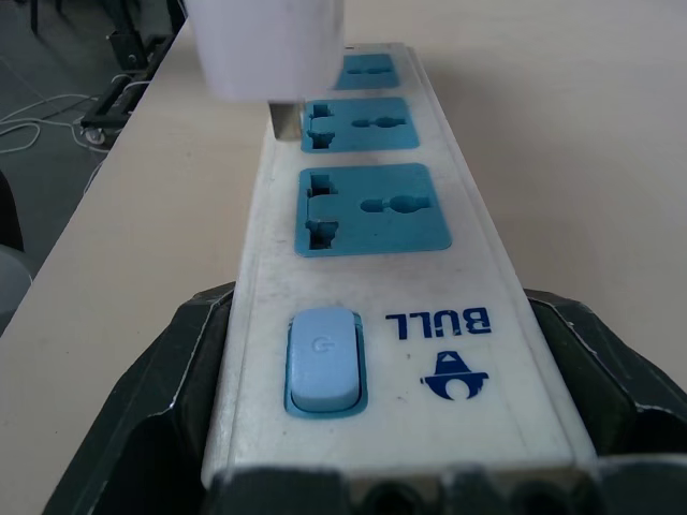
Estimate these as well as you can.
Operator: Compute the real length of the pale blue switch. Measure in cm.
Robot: 1.6 cm
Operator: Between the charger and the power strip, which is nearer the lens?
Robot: The charger
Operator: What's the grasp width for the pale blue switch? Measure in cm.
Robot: 1.0 cm
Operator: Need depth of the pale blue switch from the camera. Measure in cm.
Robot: 6.4 cm
